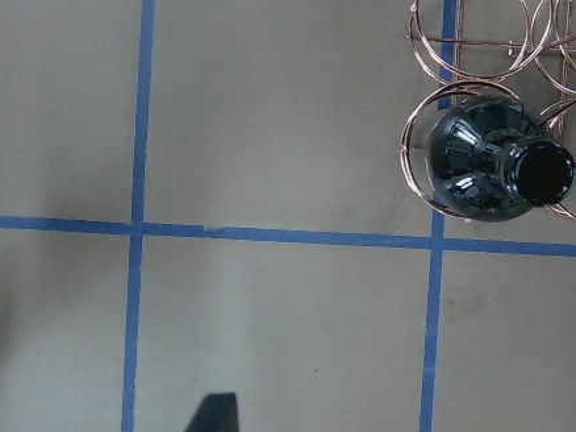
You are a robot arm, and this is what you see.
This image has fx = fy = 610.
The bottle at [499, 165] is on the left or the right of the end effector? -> right
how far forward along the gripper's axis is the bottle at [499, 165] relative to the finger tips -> 10.1 centimetres
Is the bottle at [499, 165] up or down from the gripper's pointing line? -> up
